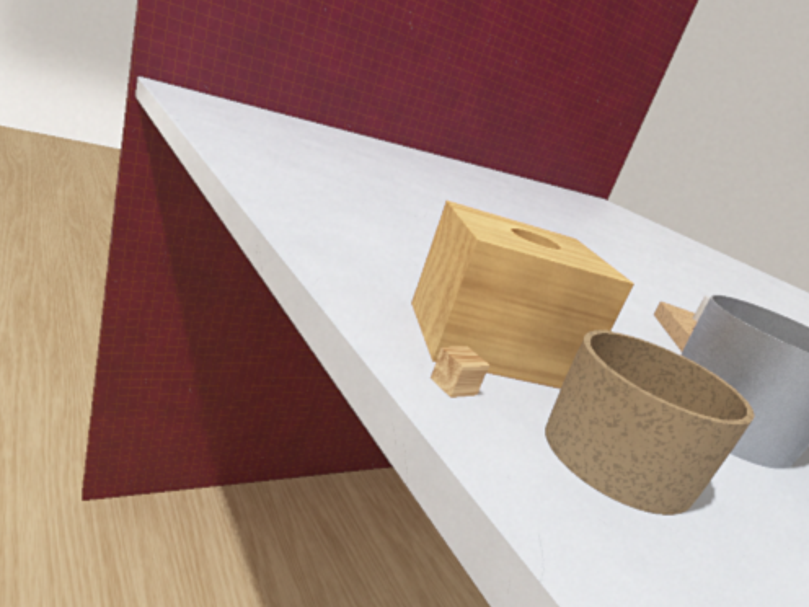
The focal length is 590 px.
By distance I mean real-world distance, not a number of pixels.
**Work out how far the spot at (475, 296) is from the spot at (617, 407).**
9.3 cm

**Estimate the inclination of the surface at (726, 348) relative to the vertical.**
2°

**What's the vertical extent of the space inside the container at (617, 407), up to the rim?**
4.7 cm

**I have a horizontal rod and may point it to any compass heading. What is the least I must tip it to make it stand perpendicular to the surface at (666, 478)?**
3°

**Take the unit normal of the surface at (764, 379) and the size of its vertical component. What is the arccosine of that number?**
88°

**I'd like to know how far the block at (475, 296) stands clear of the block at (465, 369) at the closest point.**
1.1 cm

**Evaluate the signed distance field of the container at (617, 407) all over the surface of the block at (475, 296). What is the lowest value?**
2.3 cm

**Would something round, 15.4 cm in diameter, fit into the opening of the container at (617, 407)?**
No

